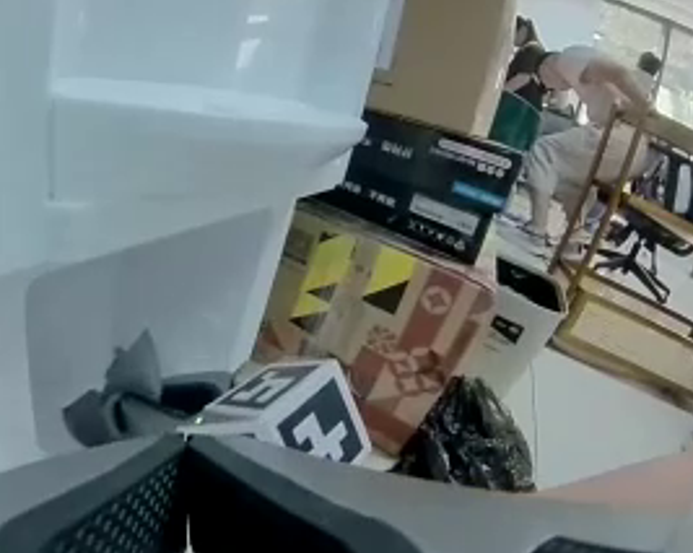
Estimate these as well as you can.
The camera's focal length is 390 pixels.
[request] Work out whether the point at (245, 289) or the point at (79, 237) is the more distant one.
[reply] the point at (245, 289)
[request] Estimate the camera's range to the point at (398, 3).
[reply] 0.403 meters
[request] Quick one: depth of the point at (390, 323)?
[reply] 0.588 meters
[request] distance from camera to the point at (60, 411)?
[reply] 0.358 meters
